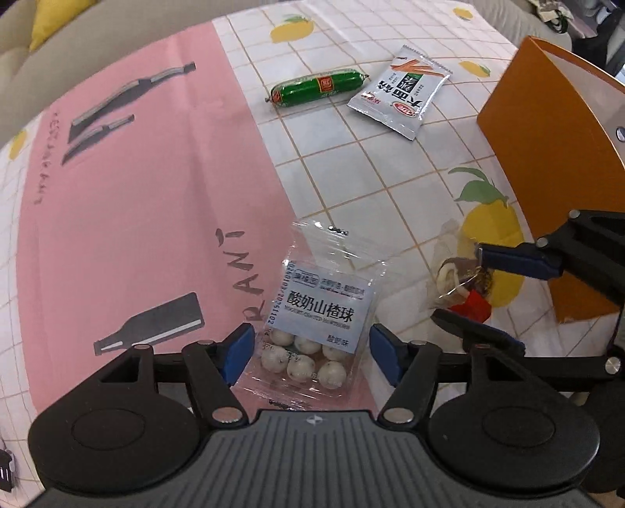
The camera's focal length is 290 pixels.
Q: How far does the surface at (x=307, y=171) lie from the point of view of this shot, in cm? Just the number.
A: 20.9
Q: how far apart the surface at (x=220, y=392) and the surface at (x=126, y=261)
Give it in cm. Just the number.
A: 17.0
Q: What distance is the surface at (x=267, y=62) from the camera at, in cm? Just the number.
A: 24.7
